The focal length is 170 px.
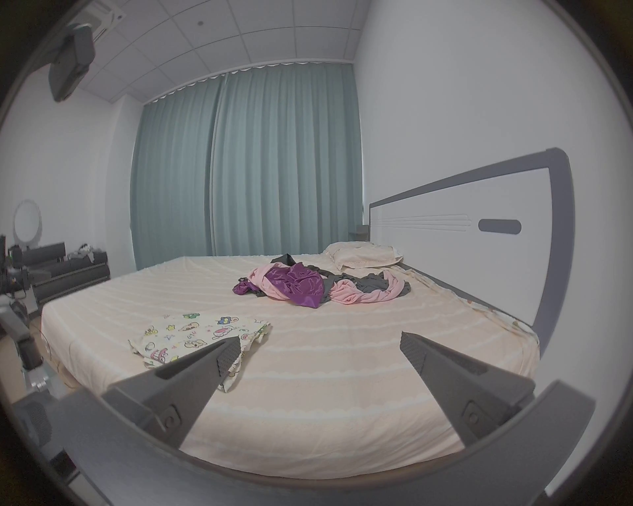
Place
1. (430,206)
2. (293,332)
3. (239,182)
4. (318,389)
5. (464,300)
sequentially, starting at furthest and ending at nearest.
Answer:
1. (239,182)
2. (430,206)
3. (464,300)
4. (293,332)
5. (318,389)

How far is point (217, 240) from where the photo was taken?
183.8 centimetres

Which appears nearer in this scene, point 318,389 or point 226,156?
point 318,389

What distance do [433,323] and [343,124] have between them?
215.4 centimetres

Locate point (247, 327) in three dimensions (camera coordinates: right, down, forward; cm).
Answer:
(-17.1, 18.5, 39.2)

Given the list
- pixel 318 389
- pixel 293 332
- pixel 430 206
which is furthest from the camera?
pixel 430 206

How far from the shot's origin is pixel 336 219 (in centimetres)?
191.2

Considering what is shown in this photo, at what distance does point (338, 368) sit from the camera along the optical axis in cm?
29.0

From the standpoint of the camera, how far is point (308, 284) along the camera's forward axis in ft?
1.962

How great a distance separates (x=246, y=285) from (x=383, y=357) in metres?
0.553

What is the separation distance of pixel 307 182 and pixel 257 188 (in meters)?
0.558

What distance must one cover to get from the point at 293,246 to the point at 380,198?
103.7 cm

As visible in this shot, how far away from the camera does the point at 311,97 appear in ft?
5.281

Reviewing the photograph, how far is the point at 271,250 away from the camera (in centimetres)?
188.6

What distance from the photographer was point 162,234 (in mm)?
1766

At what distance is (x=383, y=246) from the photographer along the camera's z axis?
112.4 cm

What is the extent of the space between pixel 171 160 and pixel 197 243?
3.934ft

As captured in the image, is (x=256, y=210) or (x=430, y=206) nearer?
(x=430, y=206)

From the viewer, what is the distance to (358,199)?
1.858m

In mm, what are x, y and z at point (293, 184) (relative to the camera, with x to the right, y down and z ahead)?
(-241, -758, 1776)

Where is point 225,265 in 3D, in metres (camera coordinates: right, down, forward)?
(-0.675, 0.083, 1.186)

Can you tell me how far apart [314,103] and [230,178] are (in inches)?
52.85

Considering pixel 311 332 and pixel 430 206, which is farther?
pixel 430 206
